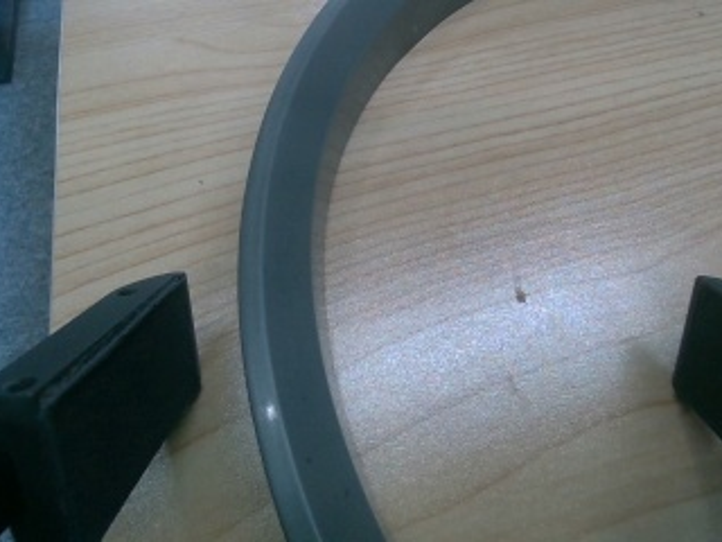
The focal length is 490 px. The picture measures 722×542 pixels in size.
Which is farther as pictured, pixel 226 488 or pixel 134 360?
pixel 226 488

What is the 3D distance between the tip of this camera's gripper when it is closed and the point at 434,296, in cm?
0.9

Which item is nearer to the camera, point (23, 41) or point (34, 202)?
point (34, 202)

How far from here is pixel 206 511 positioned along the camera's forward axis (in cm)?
8.8

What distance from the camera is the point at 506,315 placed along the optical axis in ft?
0.332

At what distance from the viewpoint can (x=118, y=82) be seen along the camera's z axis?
136mm

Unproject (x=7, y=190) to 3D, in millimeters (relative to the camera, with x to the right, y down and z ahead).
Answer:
(-602, -137, 868)

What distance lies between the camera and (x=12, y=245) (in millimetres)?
823

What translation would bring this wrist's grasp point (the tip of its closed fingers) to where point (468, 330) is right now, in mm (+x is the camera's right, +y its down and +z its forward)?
(6, 5, -12)

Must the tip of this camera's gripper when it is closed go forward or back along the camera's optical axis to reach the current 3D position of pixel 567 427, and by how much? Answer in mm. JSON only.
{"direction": "back", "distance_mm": 22}

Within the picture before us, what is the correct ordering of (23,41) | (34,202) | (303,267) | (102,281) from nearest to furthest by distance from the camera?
1. (303,267)
2. (102,281)
3. (34,202)
4. (23,41)

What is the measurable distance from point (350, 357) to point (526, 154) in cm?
6.6

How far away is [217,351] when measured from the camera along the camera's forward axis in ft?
0.332

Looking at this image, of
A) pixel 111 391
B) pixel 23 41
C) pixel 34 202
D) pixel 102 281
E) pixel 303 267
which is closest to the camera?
pixel 111 391

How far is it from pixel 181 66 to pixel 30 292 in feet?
2.633

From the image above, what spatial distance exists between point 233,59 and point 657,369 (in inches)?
5.13

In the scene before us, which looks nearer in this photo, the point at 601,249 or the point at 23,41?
the point at 601,249

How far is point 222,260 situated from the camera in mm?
110

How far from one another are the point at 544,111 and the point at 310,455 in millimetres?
102

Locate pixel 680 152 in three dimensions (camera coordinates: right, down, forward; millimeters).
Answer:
(80, -30, 117)

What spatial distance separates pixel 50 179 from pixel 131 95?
0.887 metres

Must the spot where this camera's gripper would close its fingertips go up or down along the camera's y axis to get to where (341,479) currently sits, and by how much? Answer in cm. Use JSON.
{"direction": "down", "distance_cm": 2.3}

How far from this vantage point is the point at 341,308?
104mm

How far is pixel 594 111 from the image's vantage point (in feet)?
0.407

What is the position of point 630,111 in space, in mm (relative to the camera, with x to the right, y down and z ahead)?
(71, -42, 123)

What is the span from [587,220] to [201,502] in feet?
0.325

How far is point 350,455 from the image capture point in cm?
7.5
